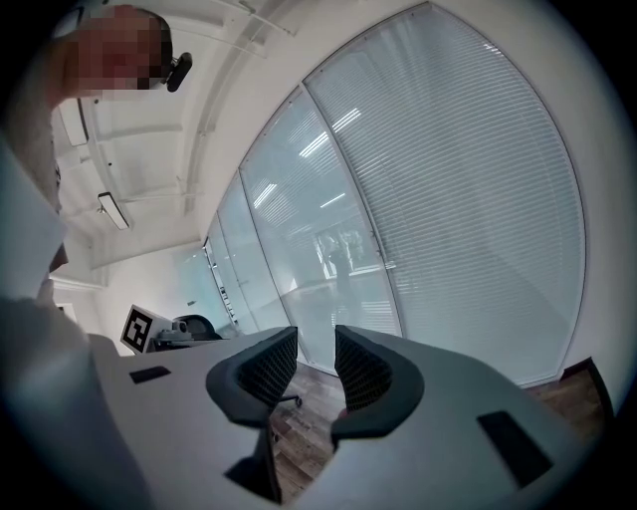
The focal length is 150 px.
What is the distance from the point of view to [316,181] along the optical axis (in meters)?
0.901

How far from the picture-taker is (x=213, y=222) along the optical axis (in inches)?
96.92

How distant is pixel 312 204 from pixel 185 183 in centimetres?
332.9

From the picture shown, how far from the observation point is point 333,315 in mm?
1080

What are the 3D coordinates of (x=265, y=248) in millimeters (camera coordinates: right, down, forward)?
(-516, -44, 1454)

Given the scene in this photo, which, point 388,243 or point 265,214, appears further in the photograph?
point 265,214

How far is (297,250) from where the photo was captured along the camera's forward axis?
1165 millimetres

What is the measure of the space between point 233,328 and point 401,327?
4.322m

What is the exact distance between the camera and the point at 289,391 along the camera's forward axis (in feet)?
3.853

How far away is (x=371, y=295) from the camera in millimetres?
847

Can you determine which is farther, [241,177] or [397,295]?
[241,177]

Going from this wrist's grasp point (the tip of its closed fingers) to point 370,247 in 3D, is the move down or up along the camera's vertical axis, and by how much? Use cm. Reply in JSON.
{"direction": "up", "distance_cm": 8.2}

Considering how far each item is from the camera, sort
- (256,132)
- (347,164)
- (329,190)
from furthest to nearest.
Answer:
(256,132), (329,190), (347,164)

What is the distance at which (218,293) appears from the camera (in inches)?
142.43

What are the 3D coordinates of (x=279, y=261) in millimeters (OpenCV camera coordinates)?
(-346, 79, 1354)

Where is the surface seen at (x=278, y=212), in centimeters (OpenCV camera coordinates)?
(-32.0, -33.5, 120.1)

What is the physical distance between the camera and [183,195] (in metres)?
2.641

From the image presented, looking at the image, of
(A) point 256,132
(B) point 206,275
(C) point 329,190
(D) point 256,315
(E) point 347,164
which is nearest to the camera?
(E) point 347,164

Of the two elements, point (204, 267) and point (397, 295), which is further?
point (204, 267)

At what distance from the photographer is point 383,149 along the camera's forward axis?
24.52 inches

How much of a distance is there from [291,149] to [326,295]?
3.613ft

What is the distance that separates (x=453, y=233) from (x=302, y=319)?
1.328 meters

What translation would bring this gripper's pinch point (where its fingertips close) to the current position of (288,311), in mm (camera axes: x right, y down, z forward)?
(-289, 551, 1372)

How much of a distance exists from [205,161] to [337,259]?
10.330 ft

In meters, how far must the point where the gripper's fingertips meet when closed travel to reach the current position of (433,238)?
0.741

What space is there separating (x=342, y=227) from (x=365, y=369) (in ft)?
2.727

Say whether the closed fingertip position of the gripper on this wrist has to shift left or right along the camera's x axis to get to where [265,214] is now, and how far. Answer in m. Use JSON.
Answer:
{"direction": "left", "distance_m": 0.470}
